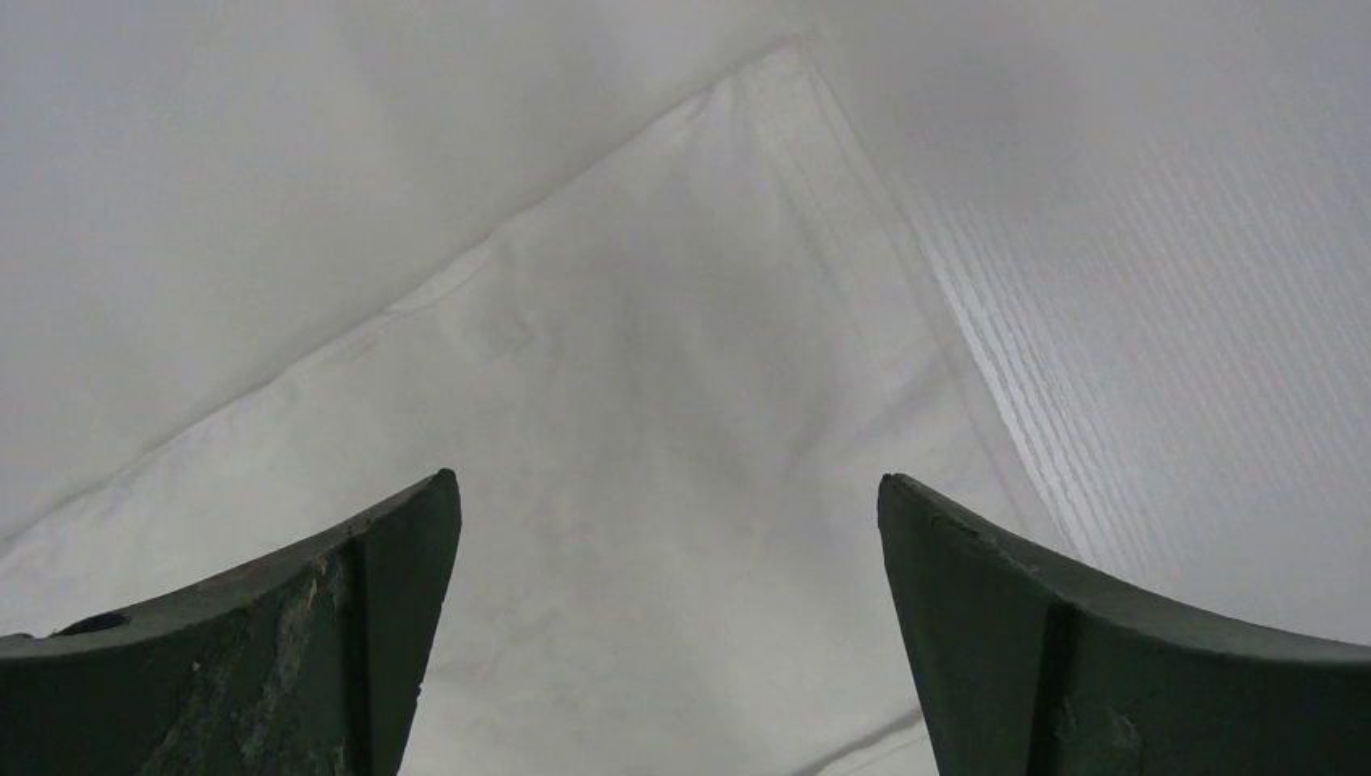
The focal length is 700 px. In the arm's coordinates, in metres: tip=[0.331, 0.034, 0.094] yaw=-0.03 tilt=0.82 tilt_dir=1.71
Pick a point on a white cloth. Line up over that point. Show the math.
White cloth: at (668, 367)
Where the gripper would land: (714, 441)
Offset right in the picture ≈ -0.015 m
Offset up in the picture ≈ 0.024 m
Picture right, in the arm's axes = (cos(yaw), sin(yaw)) = (cos(-0.03), sin(-0.03)) = (1.000, -0.030)
Picture up, in the arm's axes = (-sin(yaw), cos(yaw)) = (0.030, 1.000)
Move = offset right · picture right + offset up · picture up = -0.015 · (1.000, -0.030) + 0.024 · (0.030, 1.000) = (-0.014, 0.024) m
New position = tip + move = (0.331, 0.034) + (-0.014, 0.024) = (0.317, 0.058) m
Distance to move = √((-0.014)² + 0.024²) = 0.028 m
Lined up before moving (within 0.02 m)? 0.028 ≥ 0.02, so no
